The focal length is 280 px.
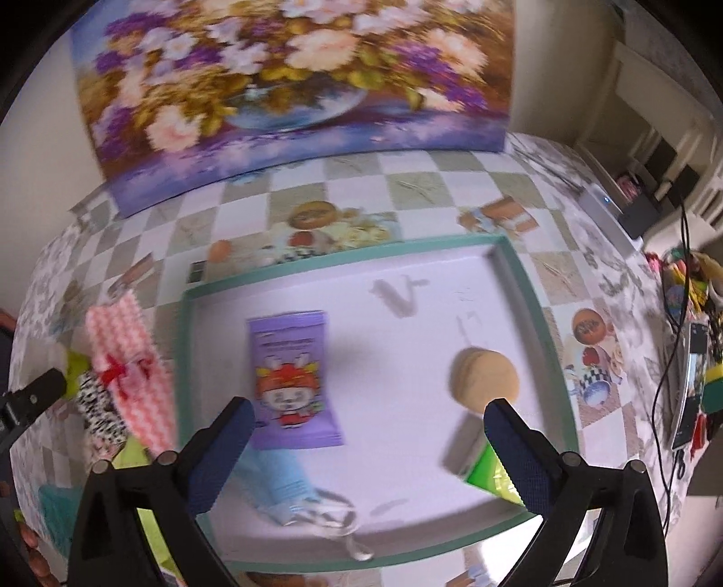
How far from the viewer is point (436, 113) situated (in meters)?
0.269

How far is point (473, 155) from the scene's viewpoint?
1.013ft

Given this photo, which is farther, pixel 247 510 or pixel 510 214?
pixel 510 214

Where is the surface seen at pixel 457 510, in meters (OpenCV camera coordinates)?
(0.069, 0.146, 0.165)

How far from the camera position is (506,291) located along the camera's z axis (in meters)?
0.230

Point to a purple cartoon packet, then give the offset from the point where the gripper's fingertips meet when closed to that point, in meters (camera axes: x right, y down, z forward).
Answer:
(293, 374), offset (-0.051, 0.003, 0.055)

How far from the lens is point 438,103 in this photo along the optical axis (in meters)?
0.259

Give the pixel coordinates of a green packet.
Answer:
[490, 473]

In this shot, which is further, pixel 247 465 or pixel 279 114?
pixel 279 114

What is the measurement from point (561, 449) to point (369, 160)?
1.197 feet

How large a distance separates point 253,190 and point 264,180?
20 millimetres

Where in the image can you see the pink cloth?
[131,361]

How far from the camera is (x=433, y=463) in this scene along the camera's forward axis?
0.180 meters

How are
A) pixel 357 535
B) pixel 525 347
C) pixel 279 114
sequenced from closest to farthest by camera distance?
1. pixel 357 535
2. pixel 525 347
3. pixel 279 114

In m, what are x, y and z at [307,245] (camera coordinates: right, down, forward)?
(-0.055, -0.069, 0.254)

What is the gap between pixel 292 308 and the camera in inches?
8.95

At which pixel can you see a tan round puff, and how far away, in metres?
(486, 379), 0.188 metres

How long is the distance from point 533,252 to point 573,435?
187mm

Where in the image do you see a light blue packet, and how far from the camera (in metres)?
(282, 478), 0.156 metres

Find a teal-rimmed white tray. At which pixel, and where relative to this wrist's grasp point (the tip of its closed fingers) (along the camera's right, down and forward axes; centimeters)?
[520, 280], offset (13.3, -6.9, 8.4)

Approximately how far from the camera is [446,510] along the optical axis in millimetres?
165

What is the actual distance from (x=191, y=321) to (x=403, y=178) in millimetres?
267

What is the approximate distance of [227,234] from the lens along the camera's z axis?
10.41 inches
